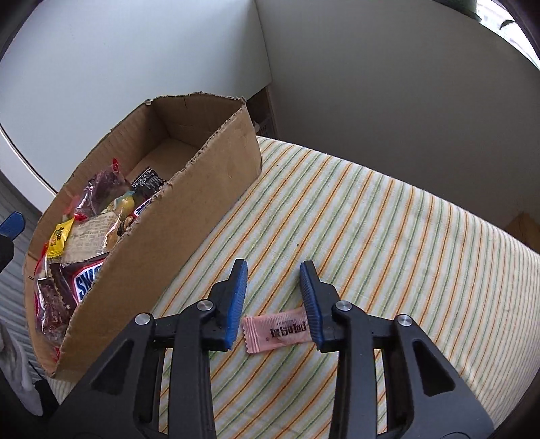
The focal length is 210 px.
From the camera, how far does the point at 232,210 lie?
0.500 feet

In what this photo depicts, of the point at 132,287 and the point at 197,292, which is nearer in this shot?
the point at 132,287

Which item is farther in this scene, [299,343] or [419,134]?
[419,134]

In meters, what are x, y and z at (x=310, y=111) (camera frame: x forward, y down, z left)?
(0.576, -0.309, -0.123)

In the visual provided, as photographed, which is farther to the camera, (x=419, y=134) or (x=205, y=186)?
(x=419, y=134)

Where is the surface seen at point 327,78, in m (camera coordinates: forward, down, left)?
(0.452, -0.357, -0.152)

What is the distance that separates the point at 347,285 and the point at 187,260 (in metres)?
0.10

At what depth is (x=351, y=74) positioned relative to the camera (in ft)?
1.33

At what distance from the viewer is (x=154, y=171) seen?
182mm

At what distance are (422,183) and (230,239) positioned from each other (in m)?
0.64

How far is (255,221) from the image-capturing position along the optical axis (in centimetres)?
14.4

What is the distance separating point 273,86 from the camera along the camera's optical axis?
0.57 meters

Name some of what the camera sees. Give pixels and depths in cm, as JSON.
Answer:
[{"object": "striped cloth", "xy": [388, 230], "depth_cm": 12.2}, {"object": "open cardboard box", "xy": [189, 216], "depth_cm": 11.3}, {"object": "pink candy packet", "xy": [278, 329], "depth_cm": 10.2}]

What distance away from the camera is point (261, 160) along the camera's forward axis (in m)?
0.16

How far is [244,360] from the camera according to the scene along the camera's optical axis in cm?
9.7

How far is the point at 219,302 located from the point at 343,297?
69 mm

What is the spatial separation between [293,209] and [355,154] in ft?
1.85

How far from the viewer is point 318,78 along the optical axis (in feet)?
1.53
